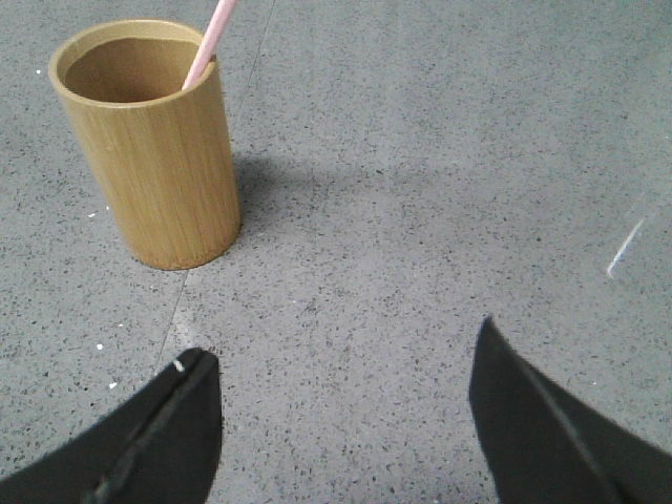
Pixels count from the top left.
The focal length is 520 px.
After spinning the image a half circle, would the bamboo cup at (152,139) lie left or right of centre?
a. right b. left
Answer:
a. right
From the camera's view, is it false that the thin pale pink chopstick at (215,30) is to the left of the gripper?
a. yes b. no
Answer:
b. no
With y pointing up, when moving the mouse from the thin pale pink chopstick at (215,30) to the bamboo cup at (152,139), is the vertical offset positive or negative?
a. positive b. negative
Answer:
b. negative
